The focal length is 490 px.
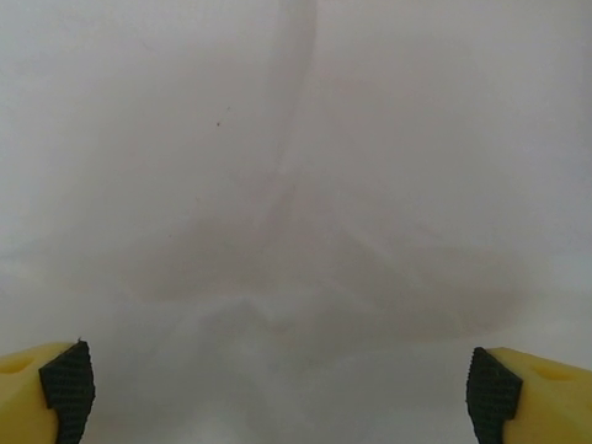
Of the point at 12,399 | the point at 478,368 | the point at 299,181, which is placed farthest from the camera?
the point at 299,181

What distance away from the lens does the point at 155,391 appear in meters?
0.107

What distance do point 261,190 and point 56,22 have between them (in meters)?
0.072

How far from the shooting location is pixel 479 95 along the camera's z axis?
0.129 metres

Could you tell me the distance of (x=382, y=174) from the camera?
11.9cm

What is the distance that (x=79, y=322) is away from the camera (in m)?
0.108

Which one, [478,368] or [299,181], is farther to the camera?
[299,181]

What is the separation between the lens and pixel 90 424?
0.104 meters

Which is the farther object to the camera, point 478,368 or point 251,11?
point 251,11

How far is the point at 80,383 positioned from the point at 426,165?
91mm

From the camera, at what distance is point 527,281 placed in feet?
0.390

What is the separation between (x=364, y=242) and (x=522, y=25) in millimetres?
78

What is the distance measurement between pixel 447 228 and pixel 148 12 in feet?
0.313

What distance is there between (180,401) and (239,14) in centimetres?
9.7

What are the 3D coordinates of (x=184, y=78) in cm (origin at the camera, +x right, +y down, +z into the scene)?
(-2.9, -3.7, 12.1)

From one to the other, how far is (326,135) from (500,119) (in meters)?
0.047

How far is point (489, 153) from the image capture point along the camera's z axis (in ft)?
0.412

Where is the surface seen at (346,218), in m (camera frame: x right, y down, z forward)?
(0.012, -0.001, 0.115)

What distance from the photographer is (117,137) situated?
0.117 m

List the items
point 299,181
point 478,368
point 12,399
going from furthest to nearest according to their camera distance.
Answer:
point 299,181 → point 478,368 → point 12,399

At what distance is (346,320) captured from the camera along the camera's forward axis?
0.113 metres

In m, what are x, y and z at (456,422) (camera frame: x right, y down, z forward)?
(0.036, 0.045, 0.113)

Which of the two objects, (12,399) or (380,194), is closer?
(12,399)
